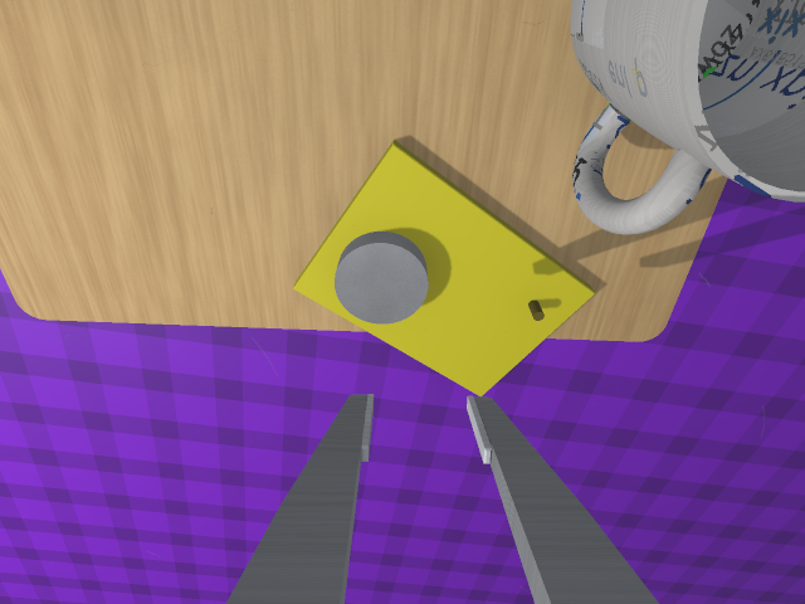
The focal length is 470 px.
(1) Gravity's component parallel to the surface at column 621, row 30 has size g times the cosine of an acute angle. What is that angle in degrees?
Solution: 2 degrees
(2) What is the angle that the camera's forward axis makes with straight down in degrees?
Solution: 32 degrees
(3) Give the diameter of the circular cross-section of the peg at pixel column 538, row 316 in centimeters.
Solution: 0.5 centimetres
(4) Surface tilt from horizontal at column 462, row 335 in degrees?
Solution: 0 degrees
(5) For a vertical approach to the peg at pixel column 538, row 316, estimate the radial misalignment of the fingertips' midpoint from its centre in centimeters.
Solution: 5.7 centimetres
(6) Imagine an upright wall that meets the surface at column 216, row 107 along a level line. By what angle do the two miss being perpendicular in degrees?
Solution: 0 degrees
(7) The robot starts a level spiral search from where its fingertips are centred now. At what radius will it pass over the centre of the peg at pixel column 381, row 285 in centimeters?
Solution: 1.7 centimetres
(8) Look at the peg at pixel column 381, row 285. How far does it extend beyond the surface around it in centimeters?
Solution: 1.2 centimetres
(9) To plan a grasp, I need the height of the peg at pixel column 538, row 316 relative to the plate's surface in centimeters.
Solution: 1.0 centimetres
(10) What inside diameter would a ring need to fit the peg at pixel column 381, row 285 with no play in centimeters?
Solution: 4.1 centimetres
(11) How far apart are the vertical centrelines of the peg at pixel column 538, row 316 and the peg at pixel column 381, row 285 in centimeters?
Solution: 7.4 centimetres
